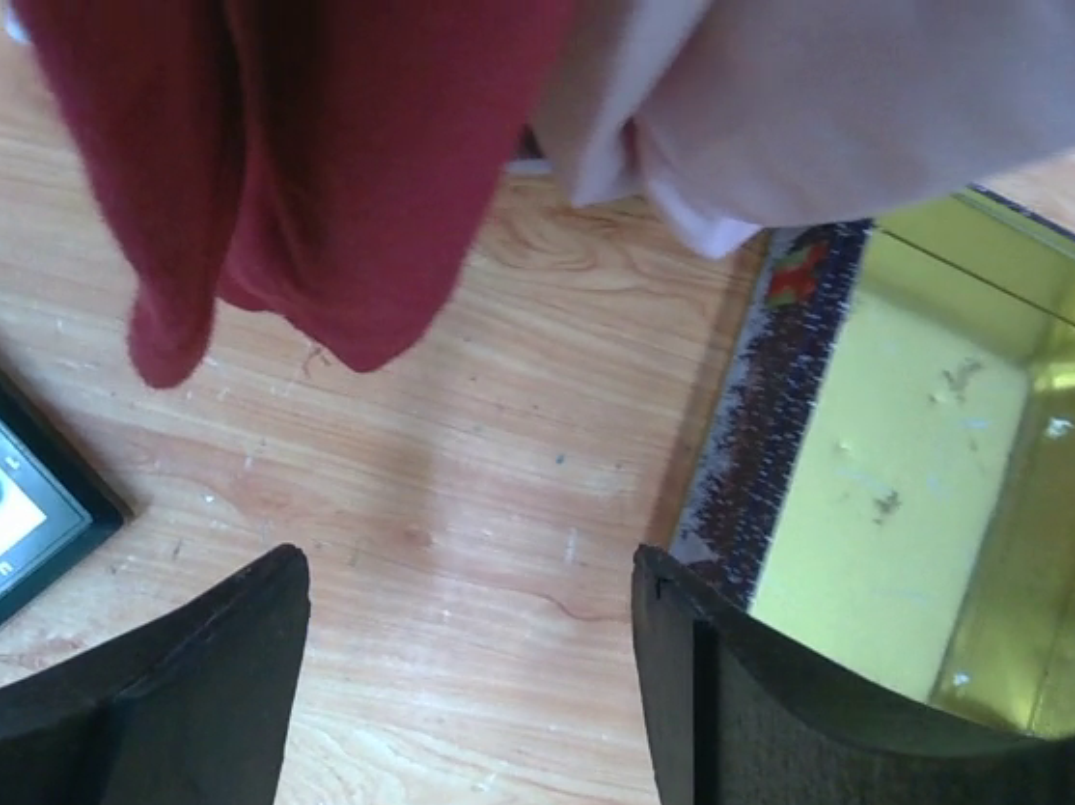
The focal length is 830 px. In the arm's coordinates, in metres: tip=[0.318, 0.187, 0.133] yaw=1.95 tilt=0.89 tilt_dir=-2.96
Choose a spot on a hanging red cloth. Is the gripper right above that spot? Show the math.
Hanging red cloth: at (309, 174)
Where the gripper would land: (393, 521)
Error right in the picture ≈ -0.028 m
Error up in the picture ≈ 0.059 m
Picture right, in the arm's axes = (cos(yaw), sin(yaw)) = (cos(1.95), sin(1.95)) = (-0.370, 0.929)
Picture up, in the arm's axes = (-sin(yaw), cos(yaw)) = (-0.929, -0.370)
Move = error right × picture right + error up × picture up = -0.028 × (-0.370, 0.929) + 0.059 × (-0.929, -0.370) = (-0.044, -0.048) m
Target = tip + move = (0.318, 0.187) + (-0.044, -0.048) = (0.274, 0.139) m
Length of the move = √((-0.044)² + (-0.048)²) = 0.065 m
Lined up (within 0.02 m)? 0.065 ≥ 0.02, so no
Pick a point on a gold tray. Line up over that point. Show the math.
Gold tray: at (772, 367)
Where the gripper would land: (393, 521)
Error right in the picture ≈ 0.113 m
Error up in the picture ≈ 0.048 m
Picture right, in the arm's axes = (cos(yaw), sin(yaw)) = (cos(1.95), sin(1.95)) = (-0.370, 0.929)
Picture up, in the arm's axes = (-sin(yaw), cos(yaw)) = (-0.929, -0.370)
Move = error right × picture right + error up × picture up = 0.113 × (-0.370, 0.929) + 0.048 × (-0.929, -0.370) = (-0.086, 0.087) m
Target = tip + move = (0.318, 0.187) + (-0.086, 0.087) = (0.232, 0.274) m
Length of the move = √((-0.086)² + 0.087²) = 0.122 m
Lined up to begin with (within 0.02 m)? 0.122 ≥ 0.02, so no
